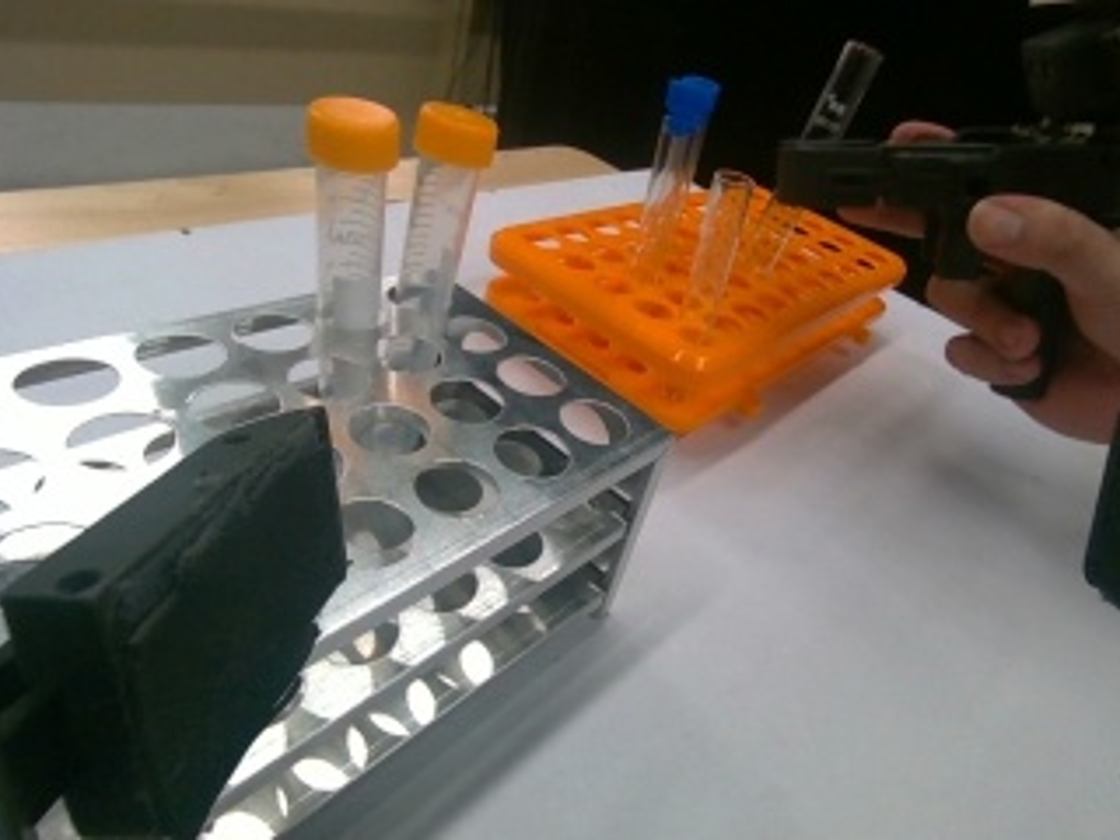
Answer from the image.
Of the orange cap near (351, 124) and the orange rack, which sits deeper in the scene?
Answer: orange rack
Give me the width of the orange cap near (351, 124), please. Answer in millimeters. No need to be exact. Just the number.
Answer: 19
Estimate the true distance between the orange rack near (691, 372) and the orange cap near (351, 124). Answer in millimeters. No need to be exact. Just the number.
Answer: 162
